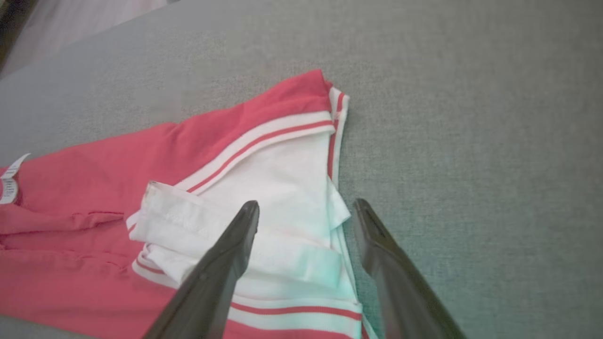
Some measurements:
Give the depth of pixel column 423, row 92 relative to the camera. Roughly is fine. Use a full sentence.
Pixel column 423, row 92 appears at a camera distance of 158 millimetres.
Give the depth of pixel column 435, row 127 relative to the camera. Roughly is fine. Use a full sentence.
Pixel column 435, row 127 appears at a camera distance of 150 millimetres.
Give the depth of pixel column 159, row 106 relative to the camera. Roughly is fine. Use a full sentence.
Pixel column 159, row 106 appears at a camera distance of 213 millimetres.
